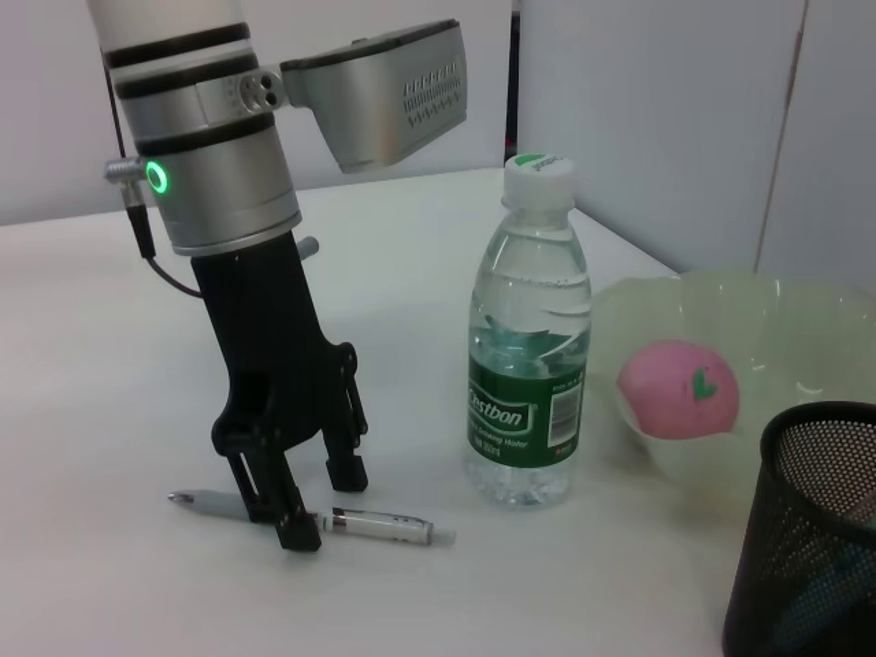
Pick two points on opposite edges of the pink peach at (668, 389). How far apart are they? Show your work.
Actual size ≈ 6.4 cm
Endpoints: (619, 389), (738, 389)
Apparent size = 738 − 619 = 119 px
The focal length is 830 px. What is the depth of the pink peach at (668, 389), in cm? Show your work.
Depth = focal length × actual size / apparent size = 830 × 6.4 / 119 = 44.6 cm
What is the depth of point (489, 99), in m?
0.918
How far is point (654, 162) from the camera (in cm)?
71.8
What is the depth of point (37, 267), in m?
0.698
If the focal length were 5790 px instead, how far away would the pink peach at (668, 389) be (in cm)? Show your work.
Depth = focal length × actual size / apparent size = 5790 × 6.4 / 119 = 311.4 cm
